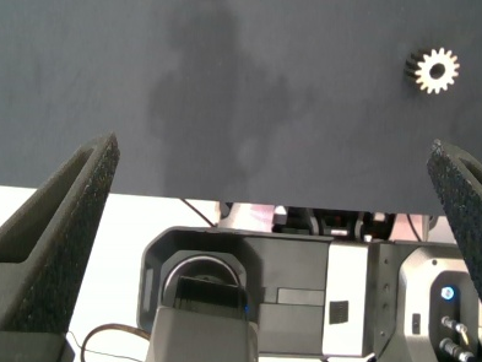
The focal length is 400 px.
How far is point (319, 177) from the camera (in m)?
0.431
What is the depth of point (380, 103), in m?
0.403
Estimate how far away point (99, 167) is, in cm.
11.1
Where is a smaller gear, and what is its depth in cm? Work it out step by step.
Pixel: (432, 65)
Edges: (417, 82), (451, 51)
Size in pixels = √((451 − 417)² + (82 − 51)²) = 46 px
Real size ≈ 4.0 cm
Distance = focal length × real size ÷ size in pixels = 400 × 4.0 ÷ 46 = 34.8 cm
